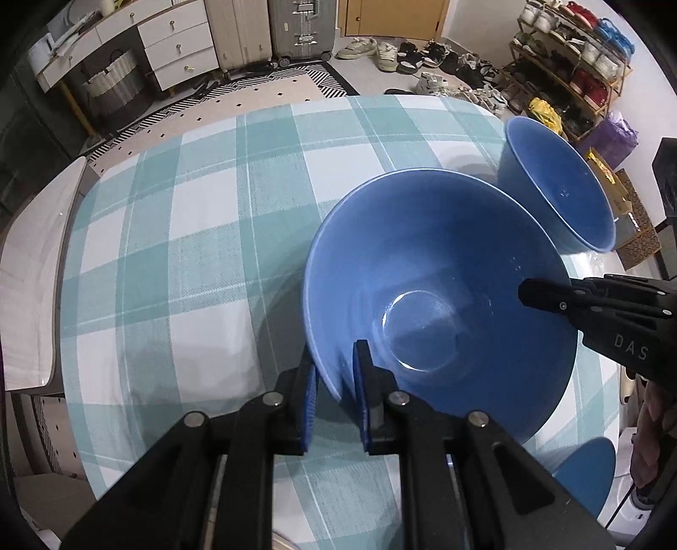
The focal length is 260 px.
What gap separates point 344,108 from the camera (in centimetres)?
28.2

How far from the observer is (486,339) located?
6.69 inches

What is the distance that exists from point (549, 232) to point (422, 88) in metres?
1.197

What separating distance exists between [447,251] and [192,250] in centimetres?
21.6

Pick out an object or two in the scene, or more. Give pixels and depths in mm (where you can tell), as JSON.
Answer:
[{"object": "large blue bowl", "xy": [440, 296], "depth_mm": 187}, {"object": "white chair", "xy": [30, 275]}, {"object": "shoe rack", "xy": [571, 64]}]

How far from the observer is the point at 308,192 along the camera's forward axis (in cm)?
23.4

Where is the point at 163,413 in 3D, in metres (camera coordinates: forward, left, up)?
(0.163, 0.146, -0.112)

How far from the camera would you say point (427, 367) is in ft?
0.565

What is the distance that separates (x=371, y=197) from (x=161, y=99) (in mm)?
1672

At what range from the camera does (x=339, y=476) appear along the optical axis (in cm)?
15.7

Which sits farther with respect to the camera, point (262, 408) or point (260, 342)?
point (260, 342)

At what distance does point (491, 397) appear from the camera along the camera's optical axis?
0.455 ft

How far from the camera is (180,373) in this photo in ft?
0.576

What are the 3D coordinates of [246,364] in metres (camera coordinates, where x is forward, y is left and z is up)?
(0.183, 0.068, -0.063)

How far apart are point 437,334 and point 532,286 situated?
0.079 metres

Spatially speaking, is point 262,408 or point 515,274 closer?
point 262,408

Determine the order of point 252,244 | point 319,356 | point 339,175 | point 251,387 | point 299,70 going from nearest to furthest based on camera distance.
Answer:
point 319,356, point 251,387, point 252,244, point 339,175, point 299,70

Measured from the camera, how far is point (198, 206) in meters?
0.226
